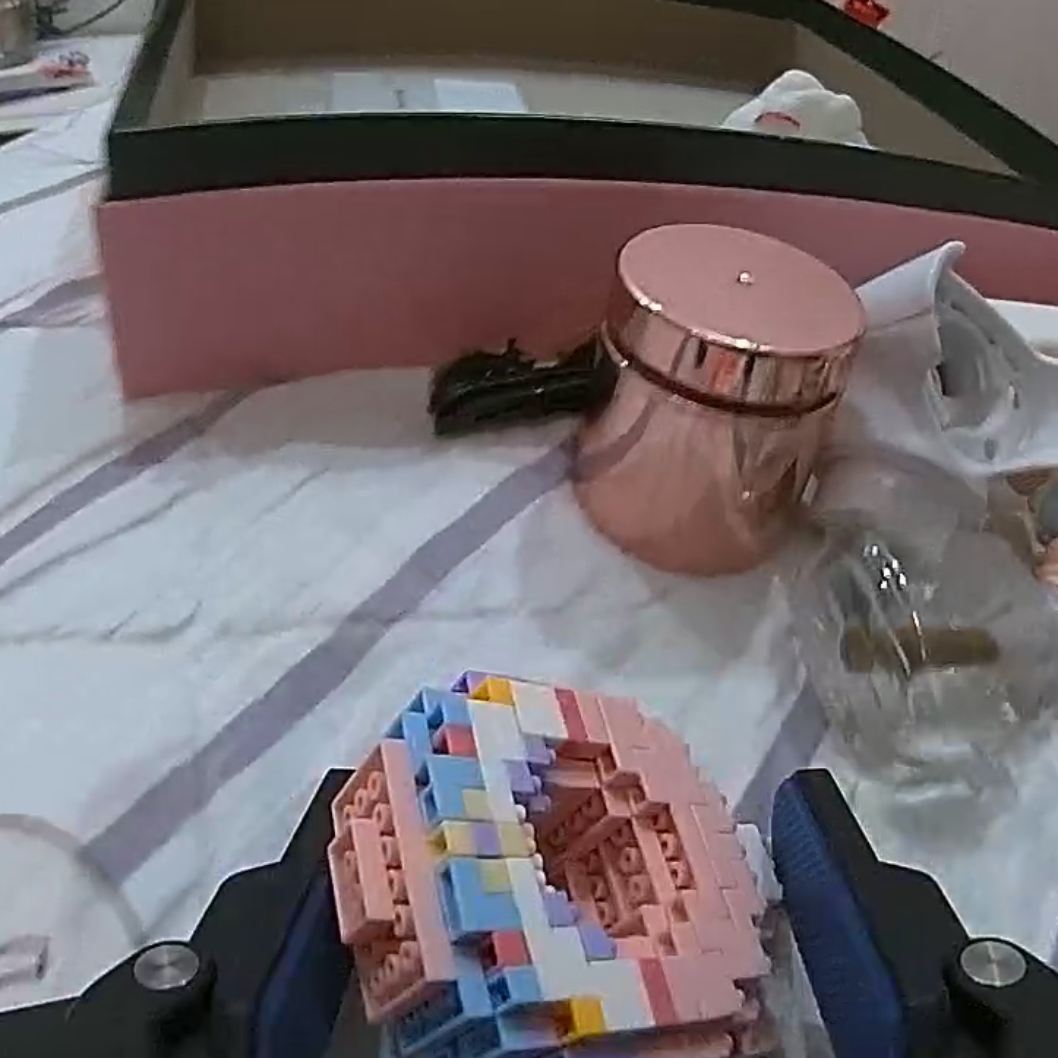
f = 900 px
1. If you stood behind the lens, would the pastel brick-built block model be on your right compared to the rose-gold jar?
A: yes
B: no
B
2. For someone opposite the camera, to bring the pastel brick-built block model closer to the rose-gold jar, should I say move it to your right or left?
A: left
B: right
A
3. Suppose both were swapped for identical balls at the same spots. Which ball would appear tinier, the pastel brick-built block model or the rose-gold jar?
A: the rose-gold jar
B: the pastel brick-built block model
A
